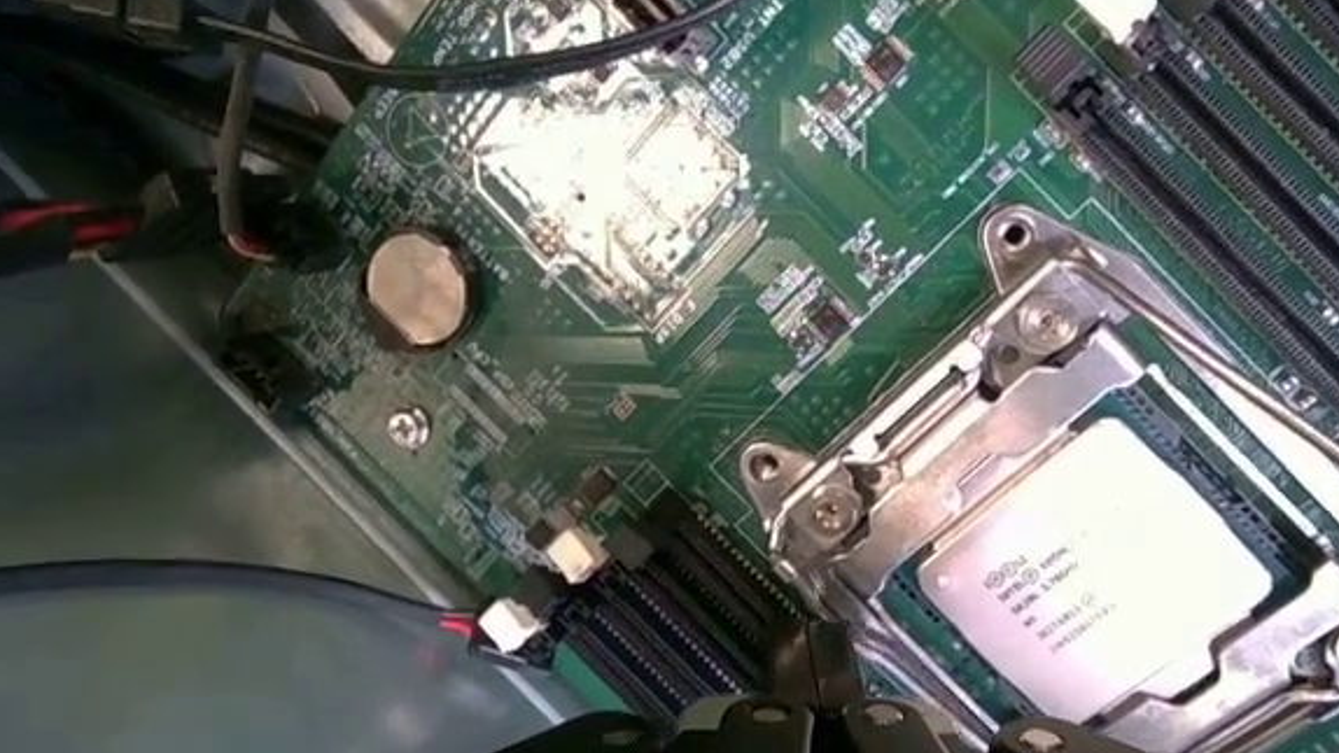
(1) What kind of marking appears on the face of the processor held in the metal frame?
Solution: Printed lines of text
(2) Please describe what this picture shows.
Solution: The picture shows a computer's circuit board with a processor held in a metal socket frame, a coin battery, memory slots and cables, with part of a dark gripper at the bottom edge.
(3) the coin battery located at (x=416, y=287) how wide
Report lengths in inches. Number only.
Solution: 0.9
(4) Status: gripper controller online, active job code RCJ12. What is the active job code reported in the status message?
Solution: The active job code is RCJ12.
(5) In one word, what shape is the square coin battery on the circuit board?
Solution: Round
